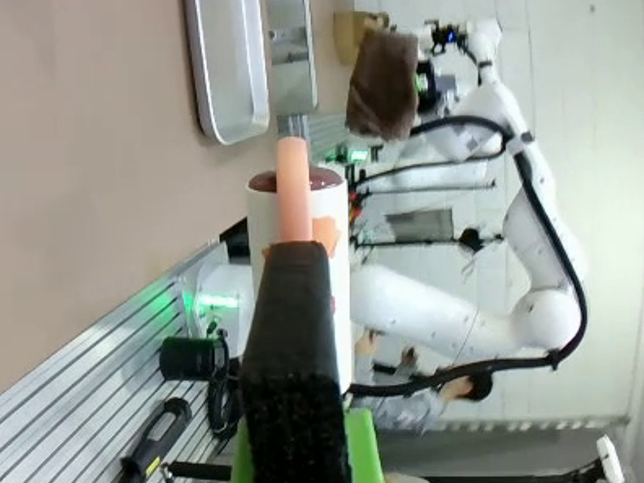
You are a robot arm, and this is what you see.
between the spot at pixel (x=132, y=340) and the black-and-pink brush at pixel (x=295, y=371) which is further from camera the spot at pixel (x=132, y=340)
between the spot at pixel (x=573, y=173) and the spot at pixel (x=223, y=386) which is further from camera the spot at pixel (x=573, y=173)
between the spot at pixel (x=213, y=213) and the spot at pixel (x=521, y=25) which is further from camera the spot at pixel (x=521, y=25)
What distance separates the spot at pixel (x=547, y=147) from the camera? Spell it out. three hundred sixty-eight centimetres
what is distance of the spot at pixel (x=599, y=160) to the camera
Spell it out. three hundred sixty centimetres
